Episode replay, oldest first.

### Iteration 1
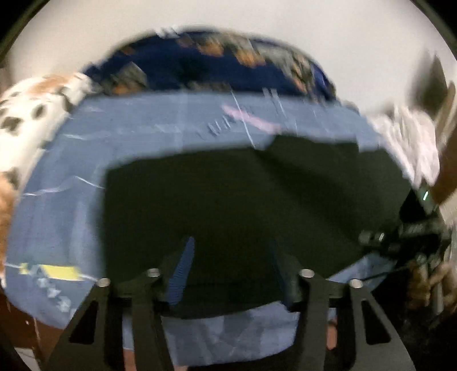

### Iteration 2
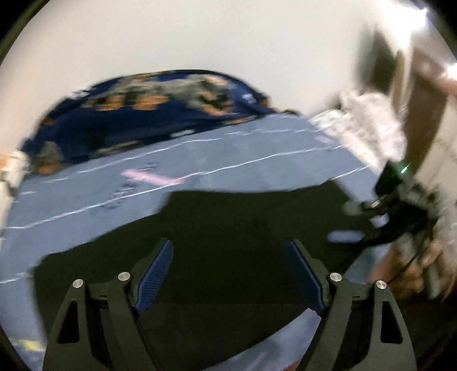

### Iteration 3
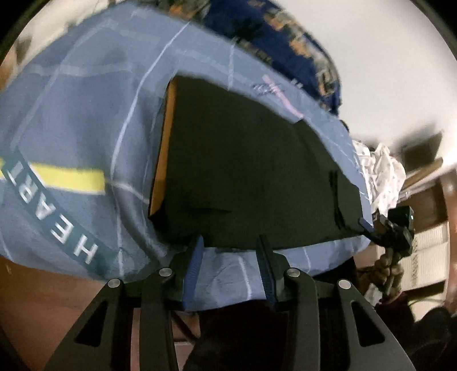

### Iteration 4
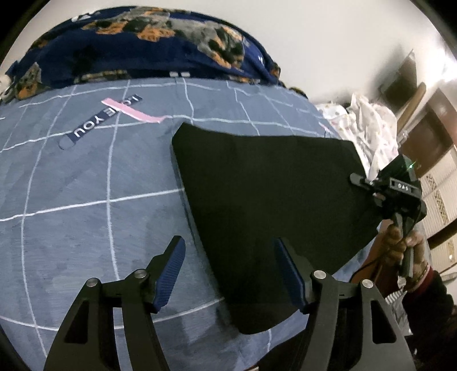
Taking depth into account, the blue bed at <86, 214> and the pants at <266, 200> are 200 mm apart.
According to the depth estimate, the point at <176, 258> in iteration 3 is 85 mm from the camera.
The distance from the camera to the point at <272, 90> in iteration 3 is 332 mm.
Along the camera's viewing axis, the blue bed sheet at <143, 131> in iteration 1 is 268 mm out.
